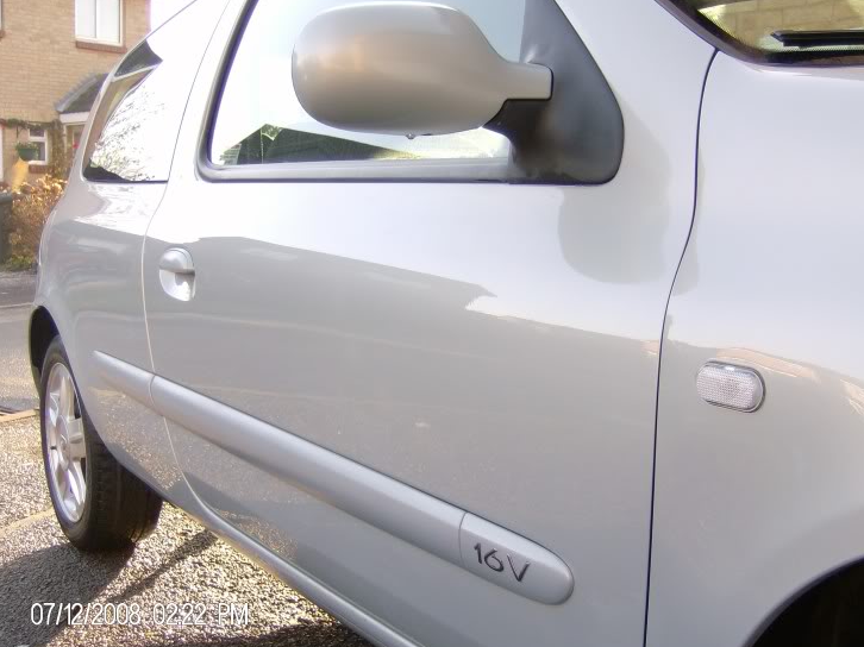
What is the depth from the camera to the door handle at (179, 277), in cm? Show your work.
Edges: (176, 247), (176, 299)
True span across the view ~ 10.0 cm
Span in pixels = 299 - 247 = 52 px
Focal length ~ 990 px
Depth = focal length * true span / span in pixels = 990 * 10.0 / 52 = 190.4 cm
